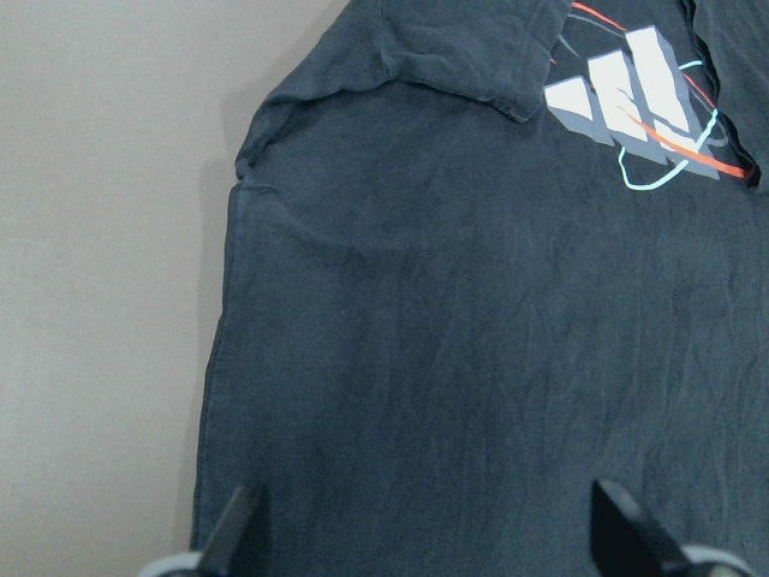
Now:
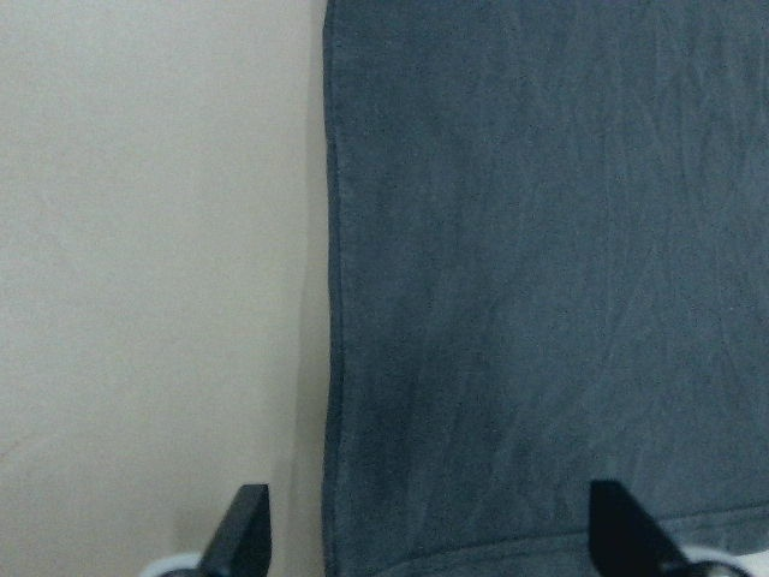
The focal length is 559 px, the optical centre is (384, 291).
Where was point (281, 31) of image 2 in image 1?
[158, 407]
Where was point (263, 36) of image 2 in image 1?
[139, 416]
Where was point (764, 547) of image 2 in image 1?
out of view
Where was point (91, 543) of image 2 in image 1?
out of view
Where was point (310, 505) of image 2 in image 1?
out of view
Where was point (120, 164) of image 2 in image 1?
out of view
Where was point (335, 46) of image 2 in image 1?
[209, 416]
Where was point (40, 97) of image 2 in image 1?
out of view
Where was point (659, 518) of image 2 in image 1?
out of view
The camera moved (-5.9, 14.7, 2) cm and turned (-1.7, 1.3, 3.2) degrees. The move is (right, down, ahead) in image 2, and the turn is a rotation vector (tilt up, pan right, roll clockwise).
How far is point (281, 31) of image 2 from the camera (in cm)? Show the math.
Same point in image 1: (158, 407)
Lens distortion: small
With the camera's turn undone = (158, 407) rotated by (1.7, -1.3, -3.2) degrees = (151, 404)
Shift in y = 404 - 31 = 373 px
Pixels from centre = 404 - 291 = 113 px
Depth = (focal length * move down - pixels from centre * move ahead) / shift = (559 * 14.7 - 113 * 2) / 373 = (8217.3 - 226) / 373 = 7991.3 / 373 = 21.4 cm
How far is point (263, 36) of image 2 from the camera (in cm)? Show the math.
Same point in image 1: (139, 416)
Lens distortion: small
With the camera's turn undone = (139, 416) rotated by (1.7, -1.3, -3.2) degrees = (132, 414)
Shift in y = 414 - 36 = 378 px
Pixels from centre = 414 - 291 = 123 px
Depth = (focal length * move down - pixels from centre * move ahead) / shift = (559 * 14.7 - 123 * 2) / 378 = (8217.3 - 246) / 378 = 7971.3 / 378 = 21.1 cm
